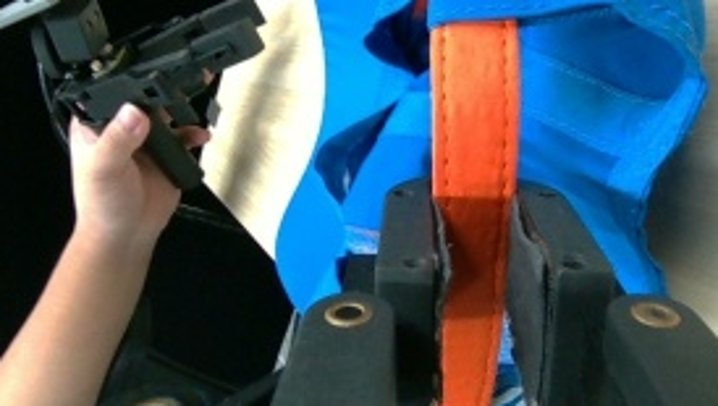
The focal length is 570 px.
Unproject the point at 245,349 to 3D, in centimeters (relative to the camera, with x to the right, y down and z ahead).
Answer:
(-26.8, 35.1, 141.3)

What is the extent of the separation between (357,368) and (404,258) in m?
0.020

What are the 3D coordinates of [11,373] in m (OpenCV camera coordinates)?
(-0.239, 0.118, 0.425)

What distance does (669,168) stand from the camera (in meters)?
0.130

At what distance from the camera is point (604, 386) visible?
0.234 feet

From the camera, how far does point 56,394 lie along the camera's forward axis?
42.5cm

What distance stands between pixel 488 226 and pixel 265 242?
1.000 ft

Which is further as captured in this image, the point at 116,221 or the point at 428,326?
the point at 116,221

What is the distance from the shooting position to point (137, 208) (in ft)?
1.309

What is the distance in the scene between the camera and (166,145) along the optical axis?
399 mm

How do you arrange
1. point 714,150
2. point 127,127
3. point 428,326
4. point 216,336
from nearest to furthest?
1. point 428,326
2. point 714,150
3. point 127,127
4. point 216,336

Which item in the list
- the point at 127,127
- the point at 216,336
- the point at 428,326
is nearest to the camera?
the point at 428,326

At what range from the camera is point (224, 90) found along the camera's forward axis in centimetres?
57.7

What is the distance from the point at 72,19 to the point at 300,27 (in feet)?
0.459

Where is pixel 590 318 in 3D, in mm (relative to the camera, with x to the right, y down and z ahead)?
(31, 15, 73)

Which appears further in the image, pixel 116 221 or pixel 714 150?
pixel 116 221

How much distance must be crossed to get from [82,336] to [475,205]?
15.61 inches

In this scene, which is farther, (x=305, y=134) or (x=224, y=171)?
(x=224, y=171)

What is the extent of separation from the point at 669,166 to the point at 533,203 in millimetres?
60

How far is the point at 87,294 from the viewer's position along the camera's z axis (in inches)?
16.16

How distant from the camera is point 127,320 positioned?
0.438 m

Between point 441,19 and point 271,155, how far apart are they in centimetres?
33.2

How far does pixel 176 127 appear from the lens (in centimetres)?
41.1
